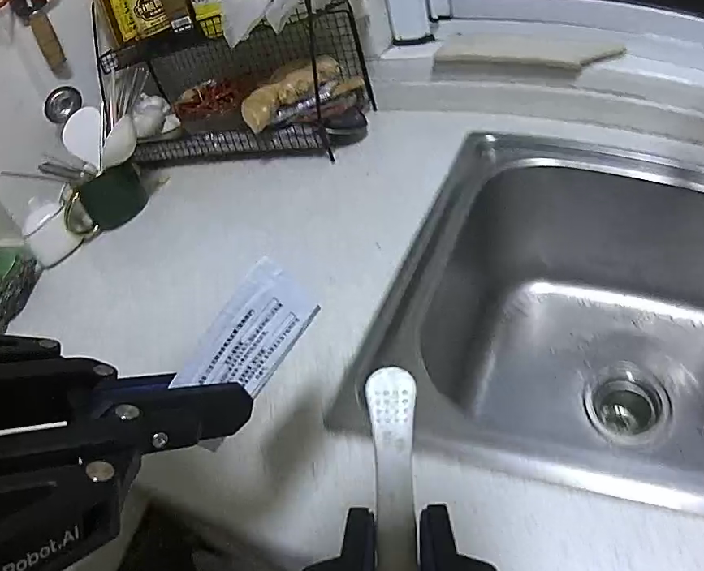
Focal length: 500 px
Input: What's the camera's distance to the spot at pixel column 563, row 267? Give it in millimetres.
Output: 584
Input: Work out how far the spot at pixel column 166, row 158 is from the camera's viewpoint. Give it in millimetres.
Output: 689
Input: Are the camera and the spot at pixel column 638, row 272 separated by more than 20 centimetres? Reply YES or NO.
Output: YES
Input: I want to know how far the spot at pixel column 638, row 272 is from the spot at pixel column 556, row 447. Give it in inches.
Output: 15
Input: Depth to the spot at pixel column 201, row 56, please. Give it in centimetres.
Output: 67
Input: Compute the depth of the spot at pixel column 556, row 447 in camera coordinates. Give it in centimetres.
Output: 27
